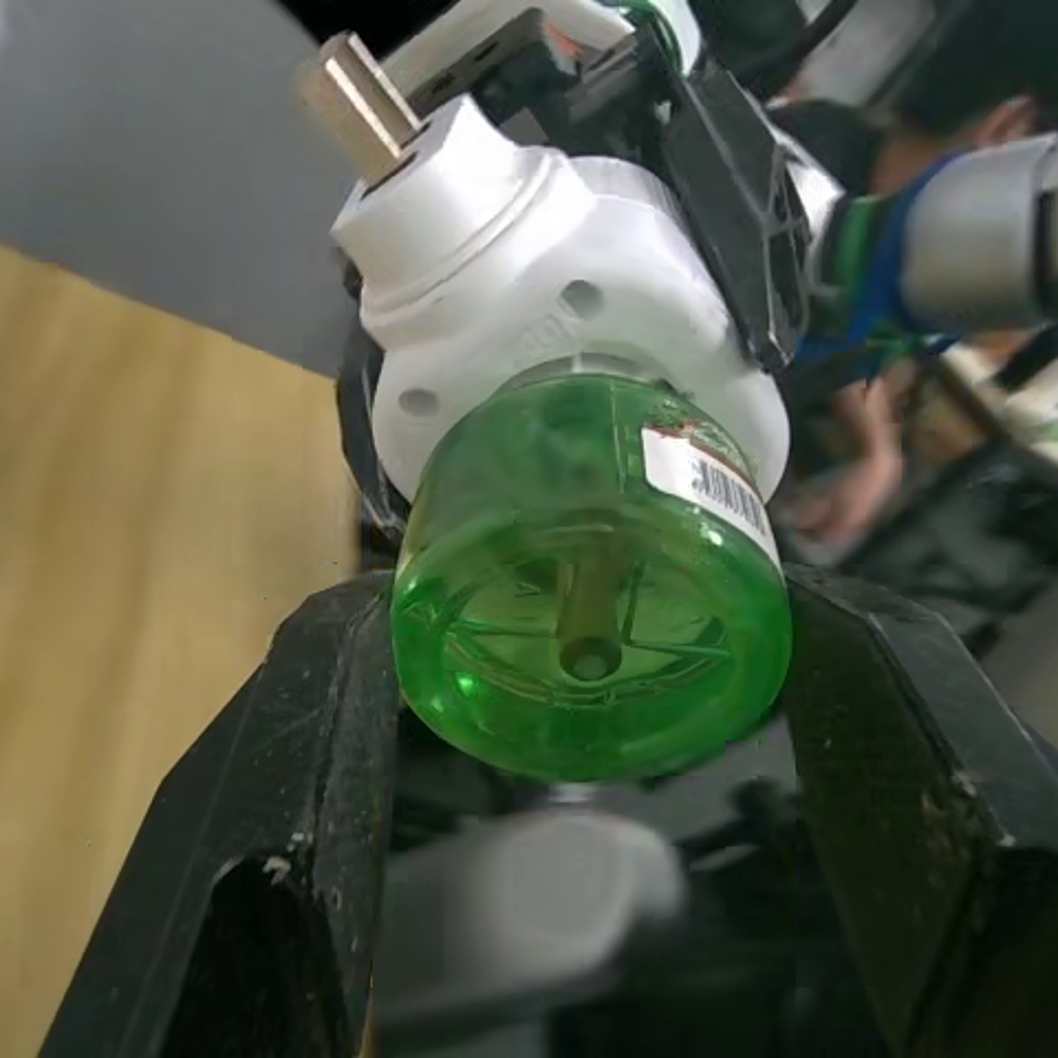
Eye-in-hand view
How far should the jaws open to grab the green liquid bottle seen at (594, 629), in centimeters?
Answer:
3.9 centimeters, roughly.
